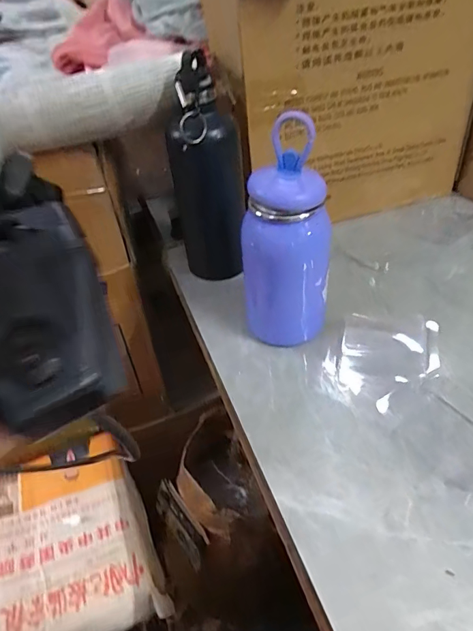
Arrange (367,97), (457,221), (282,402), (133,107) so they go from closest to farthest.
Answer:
(282,402) < (133,107) < (367,97) < (457,221)

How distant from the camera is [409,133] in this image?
53.2cm

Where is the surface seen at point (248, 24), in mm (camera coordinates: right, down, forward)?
(11, -264, 405)

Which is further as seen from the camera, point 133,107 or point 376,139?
point 376,139

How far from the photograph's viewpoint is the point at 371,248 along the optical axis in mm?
531

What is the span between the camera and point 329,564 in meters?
0.279

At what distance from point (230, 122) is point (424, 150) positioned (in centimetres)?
27.0

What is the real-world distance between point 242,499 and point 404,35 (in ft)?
1.992

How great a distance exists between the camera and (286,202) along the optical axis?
0.334 metres

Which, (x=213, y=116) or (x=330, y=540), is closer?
(x=330, y=540)

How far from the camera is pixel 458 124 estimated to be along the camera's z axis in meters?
0.539

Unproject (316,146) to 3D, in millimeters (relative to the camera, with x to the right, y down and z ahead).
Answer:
(90, -190, 502)

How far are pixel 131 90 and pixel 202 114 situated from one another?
7.8cm

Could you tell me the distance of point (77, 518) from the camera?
0.591 metres

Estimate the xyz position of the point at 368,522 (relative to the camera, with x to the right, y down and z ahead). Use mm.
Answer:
(87, 136, 295)

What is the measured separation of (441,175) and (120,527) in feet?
2.014

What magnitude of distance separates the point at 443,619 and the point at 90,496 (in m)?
0.486

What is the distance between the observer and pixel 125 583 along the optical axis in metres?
0.528

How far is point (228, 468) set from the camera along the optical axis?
68.8 centimetres

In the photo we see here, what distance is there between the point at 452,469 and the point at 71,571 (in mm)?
468

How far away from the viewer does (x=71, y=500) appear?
0.607m

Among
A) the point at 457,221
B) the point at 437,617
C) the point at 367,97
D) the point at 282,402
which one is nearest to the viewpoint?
the point at 437,617

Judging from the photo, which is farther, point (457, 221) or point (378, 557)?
point (457, 221)
